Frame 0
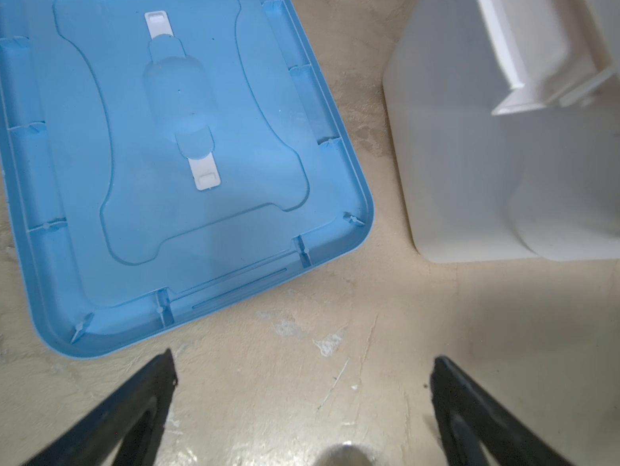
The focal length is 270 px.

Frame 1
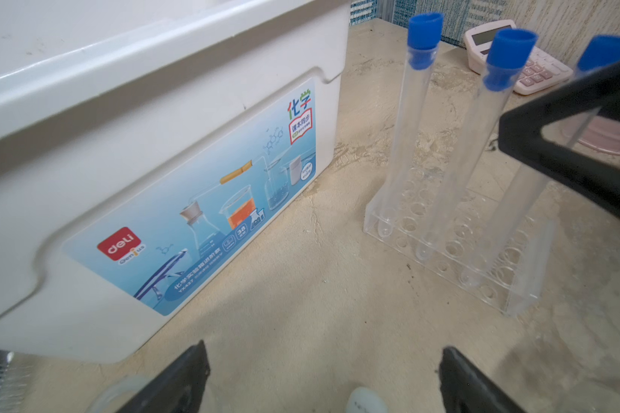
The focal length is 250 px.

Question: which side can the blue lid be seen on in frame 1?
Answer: right

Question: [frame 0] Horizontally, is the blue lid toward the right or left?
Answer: left

